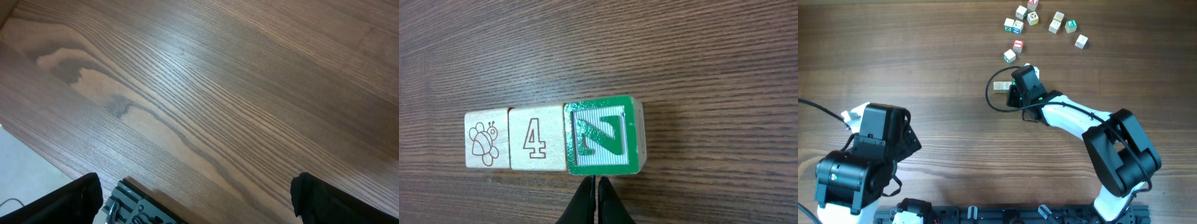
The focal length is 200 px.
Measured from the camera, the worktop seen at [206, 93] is 14.3 inches away.
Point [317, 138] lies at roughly 13.3 inches from the camera.
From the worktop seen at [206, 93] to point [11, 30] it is 17.1 inches.
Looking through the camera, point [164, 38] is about 15.1 inches away.
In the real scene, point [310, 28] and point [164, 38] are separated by 10.4 inches, point to point.
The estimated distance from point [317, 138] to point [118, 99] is 14.2 inches.
